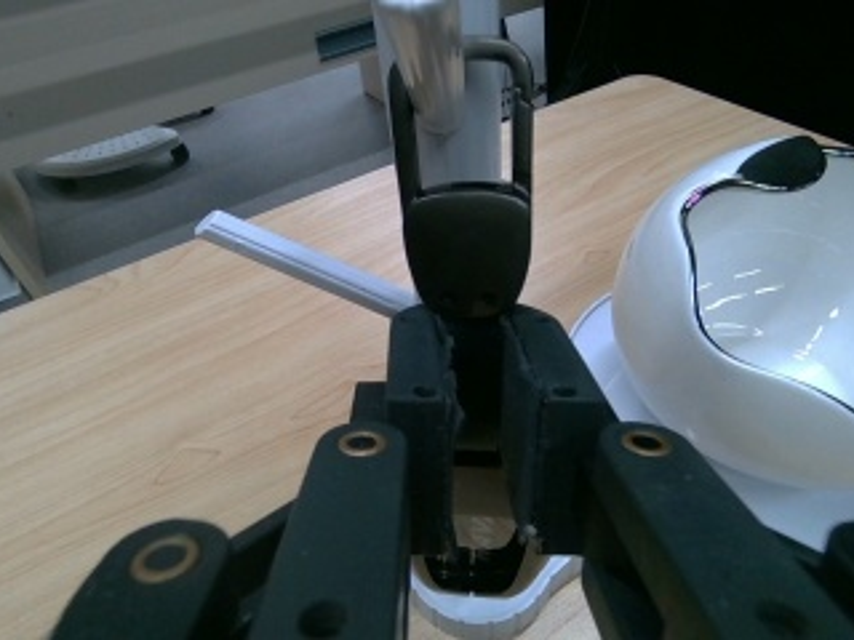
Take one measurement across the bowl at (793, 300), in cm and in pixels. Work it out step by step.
True size ≈ 12.1 cm
Edge pixels: (793, 140), (793, 484)
Apparent size = 484 − 140 = 344 px
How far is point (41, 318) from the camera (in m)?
0.365
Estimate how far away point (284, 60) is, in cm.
136.9
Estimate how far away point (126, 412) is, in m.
0.302
